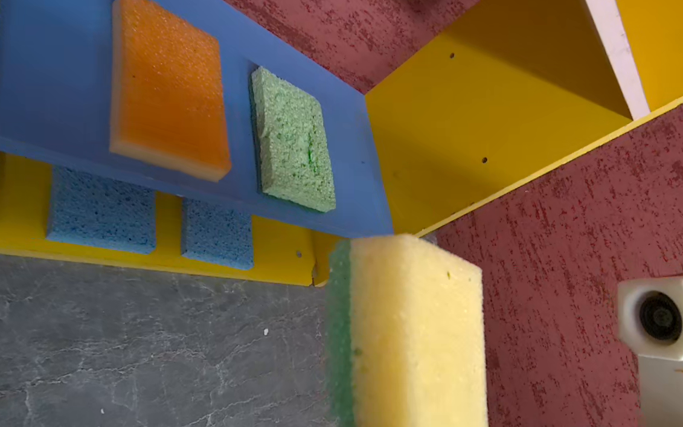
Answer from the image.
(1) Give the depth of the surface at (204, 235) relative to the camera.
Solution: About 43.6 centimetres from the camera.
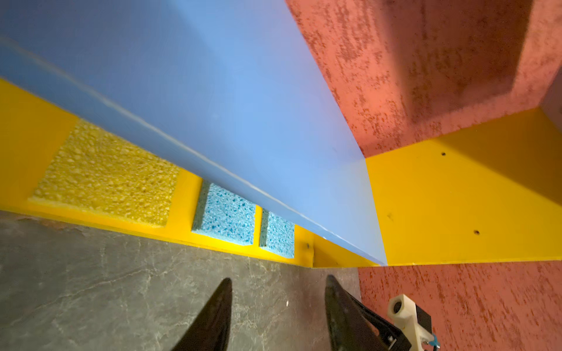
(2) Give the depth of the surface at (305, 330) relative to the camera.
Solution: About 34.0 centimetres from the camera.
